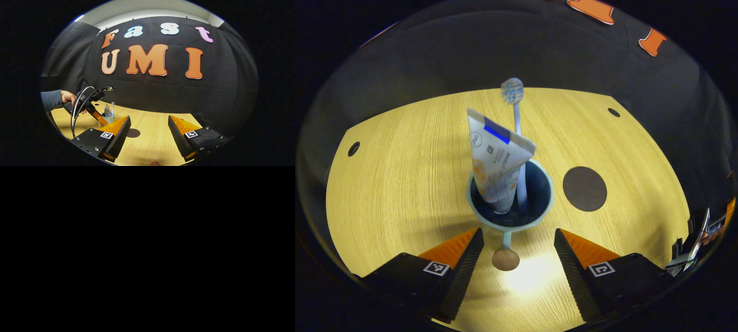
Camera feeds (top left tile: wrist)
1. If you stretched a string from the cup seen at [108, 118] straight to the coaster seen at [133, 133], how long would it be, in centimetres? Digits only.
16.4
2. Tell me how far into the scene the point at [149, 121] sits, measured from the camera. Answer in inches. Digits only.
18.0
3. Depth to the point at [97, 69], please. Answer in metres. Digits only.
0.734
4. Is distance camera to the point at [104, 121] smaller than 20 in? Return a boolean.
true
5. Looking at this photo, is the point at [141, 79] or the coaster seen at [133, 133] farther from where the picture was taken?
point at [141, 79]
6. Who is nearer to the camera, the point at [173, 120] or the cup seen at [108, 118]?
point at [173, 120]
